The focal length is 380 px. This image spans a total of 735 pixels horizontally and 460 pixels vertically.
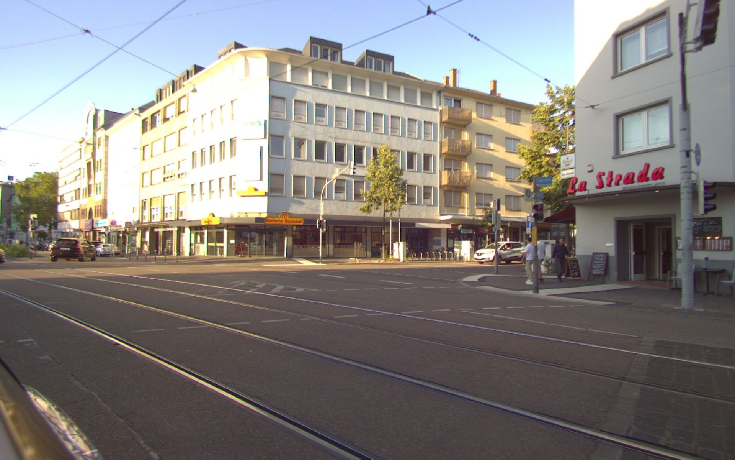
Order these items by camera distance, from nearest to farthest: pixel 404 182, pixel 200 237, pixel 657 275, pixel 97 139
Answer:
pixel 657 275
pixel 404 182
pixel 200 237
pixel 97 139

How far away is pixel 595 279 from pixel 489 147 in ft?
89.2

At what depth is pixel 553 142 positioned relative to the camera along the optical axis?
21.5 m

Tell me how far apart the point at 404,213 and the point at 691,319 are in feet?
90.5

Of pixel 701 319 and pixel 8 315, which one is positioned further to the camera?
pixel 701 319

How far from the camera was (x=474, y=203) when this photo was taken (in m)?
39.0

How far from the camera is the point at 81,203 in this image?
63.1m

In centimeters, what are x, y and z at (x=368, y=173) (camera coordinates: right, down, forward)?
(54, -440, 3154)

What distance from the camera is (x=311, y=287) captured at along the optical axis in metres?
12.7

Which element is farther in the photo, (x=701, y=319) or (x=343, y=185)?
(x=343, y=185)

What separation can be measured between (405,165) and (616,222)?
74.0ft

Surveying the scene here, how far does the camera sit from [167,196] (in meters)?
40.3

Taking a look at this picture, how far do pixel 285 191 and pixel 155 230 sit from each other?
22.3m

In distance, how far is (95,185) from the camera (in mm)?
57512

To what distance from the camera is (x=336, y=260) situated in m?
32.3

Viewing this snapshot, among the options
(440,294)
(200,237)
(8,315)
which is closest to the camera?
(8,315)

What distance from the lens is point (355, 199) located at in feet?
111

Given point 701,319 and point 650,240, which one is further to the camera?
point 650,240

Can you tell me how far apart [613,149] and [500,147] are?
88.5ft

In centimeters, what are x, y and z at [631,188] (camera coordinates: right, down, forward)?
(880, -126, 1244)

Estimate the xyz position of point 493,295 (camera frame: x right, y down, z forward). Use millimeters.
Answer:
(4062, 2014, 11809)

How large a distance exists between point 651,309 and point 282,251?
1180 inches

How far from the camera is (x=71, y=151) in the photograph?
69.9 m
